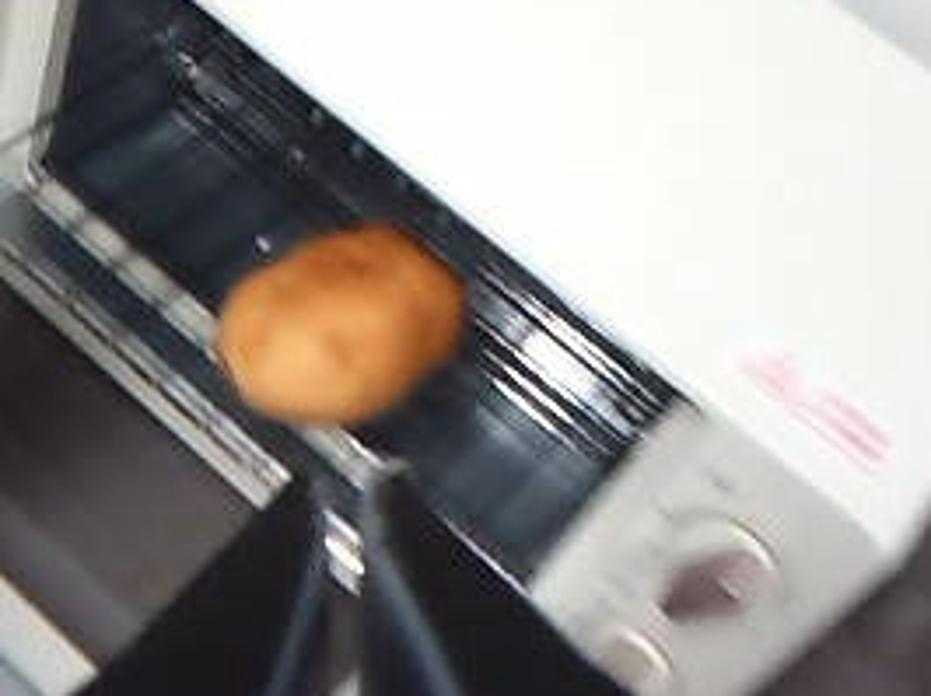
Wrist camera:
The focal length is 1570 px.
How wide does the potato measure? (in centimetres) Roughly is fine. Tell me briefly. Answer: I'd say 8 centimeters.
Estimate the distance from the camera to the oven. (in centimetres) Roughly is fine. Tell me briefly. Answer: That's 50 centimeters.
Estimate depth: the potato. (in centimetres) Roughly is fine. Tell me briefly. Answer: It's roughly 52 centimeters from the lens.
